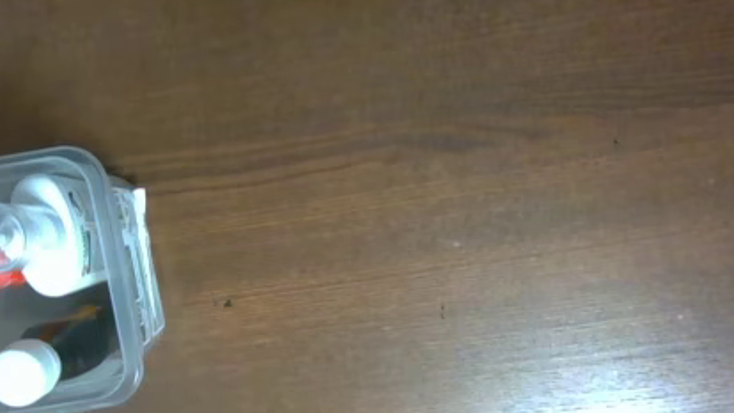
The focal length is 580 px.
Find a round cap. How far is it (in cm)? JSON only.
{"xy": [23, 369], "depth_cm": 27.7}
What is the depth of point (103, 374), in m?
0.318
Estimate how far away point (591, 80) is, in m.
0.365
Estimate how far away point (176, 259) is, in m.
0.387
